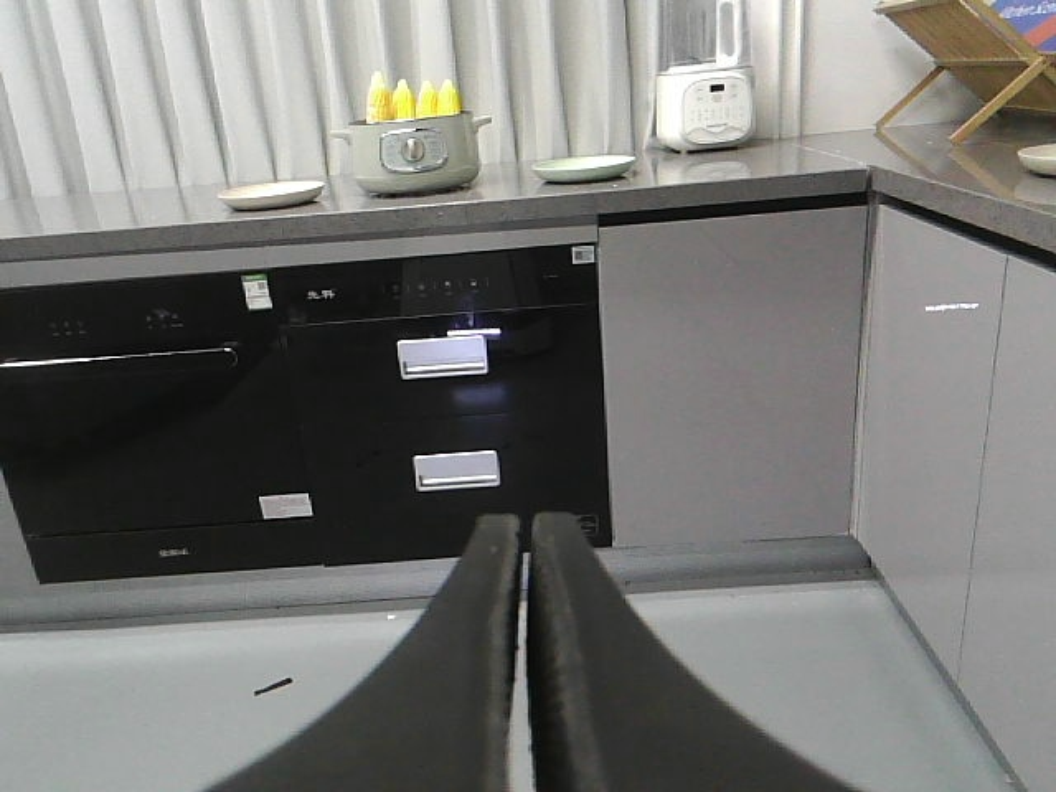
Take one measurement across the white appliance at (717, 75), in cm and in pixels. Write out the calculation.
Actual size ≈ 20.2 cm
Endpoints: (657, 75), (753, 75)
Apparent size = 753 - 657 = 96 px
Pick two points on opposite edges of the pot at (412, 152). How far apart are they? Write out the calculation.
Actual size ≈ 12.3 cm
Endpoints: (410, 121), (416, 191)
Apparent size = √((416 - 410)² + (191 - 121)²) = 70 px
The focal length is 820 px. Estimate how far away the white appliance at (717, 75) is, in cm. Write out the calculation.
Depth = focal length · actual size / apparent size = 820 · 20.2 / 96 = 172.5 cm
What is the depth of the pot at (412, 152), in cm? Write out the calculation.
Depth = focal length · actual size / apparent size = 820 · 12.3 / 70 = 144.1 cm
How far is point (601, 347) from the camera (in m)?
1.506
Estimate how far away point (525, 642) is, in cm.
11.6
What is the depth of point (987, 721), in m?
1.121
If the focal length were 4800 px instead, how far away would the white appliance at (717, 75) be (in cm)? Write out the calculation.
Depth = focal length · actual size / apparent size = 4800 · 20.2 / 96 = 1010.0 cm
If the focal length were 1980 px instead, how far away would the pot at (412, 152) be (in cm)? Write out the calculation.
Depth = focal length · actual size / apparent size = 1980 · 12.3 / 70 = 347.9 cm
